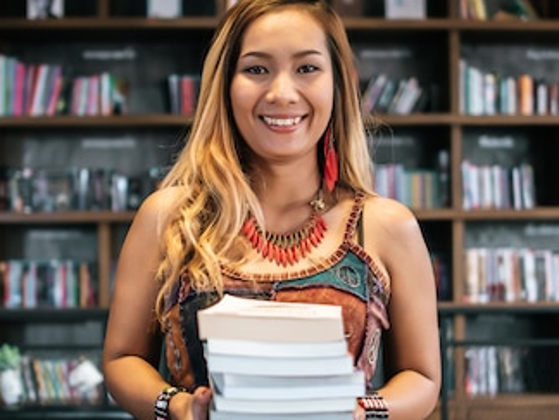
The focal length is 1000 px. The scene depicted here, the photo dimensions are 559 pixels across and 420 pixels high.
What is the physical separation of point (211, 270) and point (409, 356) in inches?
10.9

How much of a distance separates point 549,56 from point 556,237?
93 cm

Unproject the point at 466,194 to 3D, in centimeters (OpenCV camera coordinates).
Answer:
(90, -7, 485)

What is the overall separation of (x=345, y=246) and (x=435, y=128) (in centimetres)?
389

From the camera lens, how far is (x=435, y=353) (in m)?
1.23

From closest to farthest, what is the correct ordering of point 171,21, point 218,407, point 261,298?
point 218,407 < point 261,298 < point 171,21

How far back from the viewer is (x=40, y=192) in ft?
15.4

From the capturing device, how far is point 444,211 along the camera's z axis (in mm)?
4695

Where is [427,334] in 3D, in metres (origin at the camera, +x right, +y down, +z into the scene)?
(0.18, 0.15, 1.22)

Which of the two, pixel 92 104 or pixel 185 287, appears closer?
pixel 185 287

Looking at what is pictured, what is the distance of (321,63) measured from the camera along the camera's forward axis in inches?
45.7

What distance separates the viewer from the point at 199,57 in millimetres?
4992

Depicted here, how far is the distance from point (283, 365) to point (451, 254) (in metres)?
3.99

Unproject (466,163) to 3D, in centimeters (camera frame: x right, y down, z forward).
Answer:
(91, -23, 490)

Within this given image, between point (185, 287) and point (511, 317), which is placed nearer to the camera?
point (185, 287)

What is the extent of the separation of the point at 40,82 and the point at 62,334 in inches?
48.6

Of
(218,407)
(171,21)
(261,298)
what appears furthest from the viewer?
(171,21)

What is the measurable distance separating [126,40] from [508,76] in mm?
1916

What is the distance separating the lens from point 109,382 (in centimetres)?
119

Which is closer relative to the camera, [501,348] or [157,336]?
[157,336]

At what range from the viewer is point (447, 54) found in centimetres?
476

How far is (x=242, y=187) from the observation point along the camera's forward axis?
3.83 feet

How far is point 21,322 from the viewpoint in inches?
193
